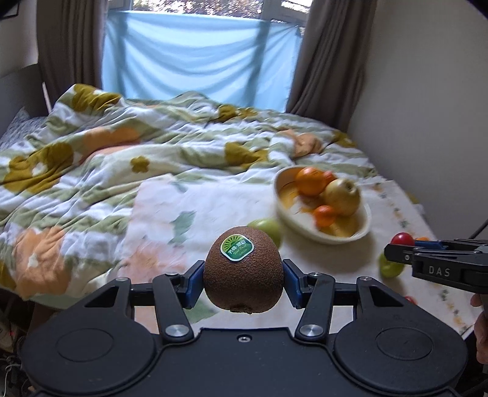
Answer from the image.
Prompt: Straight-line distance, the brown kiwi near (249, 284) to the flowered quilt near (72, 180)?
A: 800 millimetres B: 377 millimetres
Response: A

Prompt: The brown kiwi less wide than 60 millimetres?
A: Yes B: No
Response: A

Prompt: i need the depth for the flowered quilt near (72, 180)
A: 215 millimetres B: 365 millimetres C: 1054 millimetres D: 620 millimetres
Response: D

